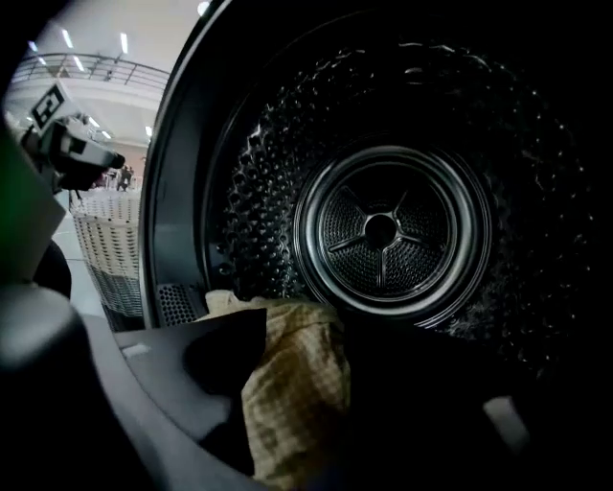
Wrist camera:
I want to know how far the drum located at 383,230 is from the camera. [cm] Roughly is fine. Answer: About 44 cm
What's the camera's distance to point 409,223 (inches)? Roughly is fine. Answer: About 15 in
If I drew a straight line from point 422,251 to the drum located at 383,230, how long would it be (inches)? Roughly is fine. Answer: About 6 in
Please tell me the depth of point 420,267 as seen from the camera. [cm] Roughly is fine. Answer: About 38 cm
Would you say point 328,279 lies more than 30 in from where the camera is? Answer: No
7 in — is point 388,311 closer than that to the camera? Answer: No
